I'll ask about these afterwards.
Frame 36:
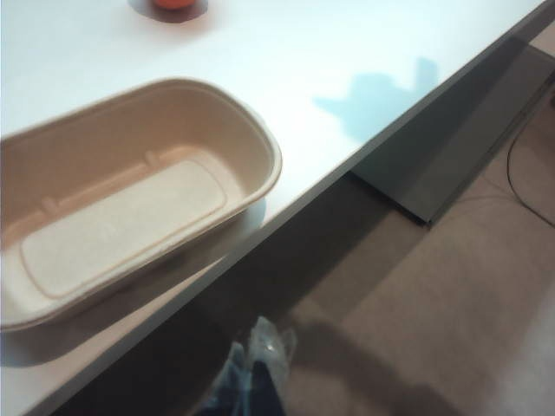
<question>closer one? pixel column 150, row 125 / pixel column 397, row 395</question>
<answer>pixel column 150, row 125</answer>
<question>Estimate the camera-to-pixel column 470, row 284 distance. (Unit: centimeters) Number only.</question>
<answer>112.9</answer>
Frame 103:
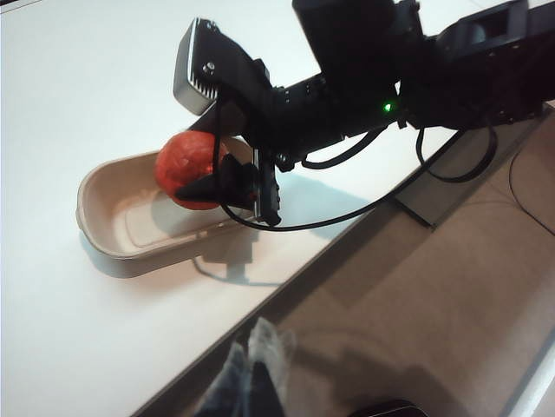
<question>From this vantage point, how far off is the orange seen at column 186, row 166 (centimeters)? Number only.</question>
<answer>34.3</answer>
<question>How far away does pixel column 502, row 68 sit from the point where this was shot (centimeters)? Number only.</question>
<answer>23.6</answer>
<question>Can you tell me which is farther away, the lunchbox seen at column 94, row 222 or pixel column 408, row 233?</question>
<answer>pixel column 408, row 233</answer>
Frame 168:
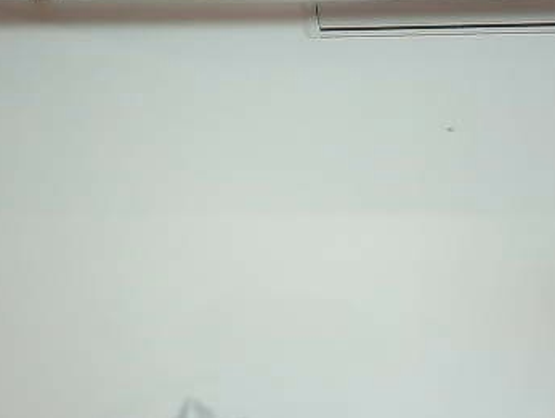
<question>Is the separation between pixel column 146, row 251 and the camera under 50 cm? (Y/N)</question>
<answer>Y.</answer>
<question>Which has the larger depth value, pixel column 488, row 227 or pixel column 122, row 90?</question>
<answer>pixel column 122, row 90</answer>
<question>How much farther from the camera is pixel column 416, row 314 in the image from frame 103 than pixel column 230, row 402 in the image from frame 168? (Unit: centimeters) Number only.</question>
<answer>89.7</answer>
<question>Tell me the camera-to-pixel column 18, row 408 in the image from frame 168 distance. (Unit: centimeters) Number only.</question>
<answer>30.2</answer>
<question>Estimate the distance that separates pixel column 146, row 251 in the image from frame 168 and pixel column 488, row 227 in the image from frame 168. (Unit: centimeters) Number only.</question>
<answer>19.3</answer>
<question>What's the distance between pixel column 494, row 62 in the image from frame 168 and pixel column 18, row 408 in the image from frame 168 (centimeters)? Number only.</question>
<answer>49.9</answer>
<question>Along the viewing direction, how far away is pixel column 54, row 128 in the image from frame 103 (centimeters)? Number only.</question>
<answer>47.6</answer>
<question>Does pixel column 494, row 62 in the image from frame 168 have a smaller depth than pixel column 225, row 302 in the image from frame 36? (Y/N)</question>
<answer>Y.</answer>
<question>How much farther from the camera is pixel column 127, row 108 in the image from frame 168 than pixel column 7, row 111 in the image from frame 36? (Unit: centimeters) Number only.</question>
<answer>27.6</answer>
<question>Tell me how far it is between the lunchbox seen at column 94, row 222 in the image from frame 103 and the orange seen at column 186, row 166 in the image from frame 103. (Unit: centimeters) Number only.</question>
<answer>12.3</answer>
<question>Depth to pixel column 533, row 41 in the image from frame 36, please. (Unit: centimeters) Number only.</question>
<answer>72.3</answer>
